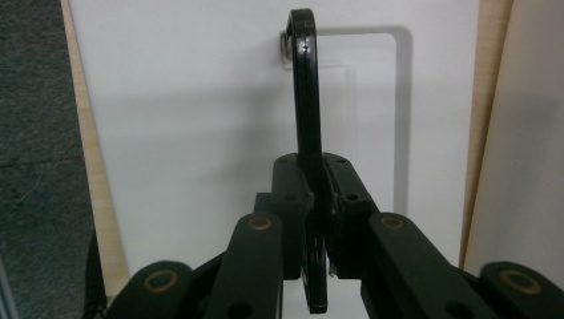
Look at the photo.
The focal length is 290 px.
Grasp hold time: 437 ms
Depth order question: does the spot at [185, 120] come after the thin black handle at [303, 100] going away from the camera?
yep
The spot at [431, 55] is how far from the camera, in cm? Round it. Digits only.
14
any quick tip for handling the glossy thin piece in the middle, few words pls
Grip firmly, keep it from twisting
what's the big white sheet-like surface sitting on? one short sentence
The white surface is on a light wood-coloured surface.
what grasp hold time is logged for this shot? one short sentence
The logged grasp hold time is 437 ms.
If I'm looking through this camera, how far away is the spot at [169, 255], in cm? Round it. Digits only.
16
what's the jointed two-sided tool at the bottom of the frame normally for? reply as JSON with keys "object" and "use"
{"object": "robot gripper", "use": "grasping and holding objects"}
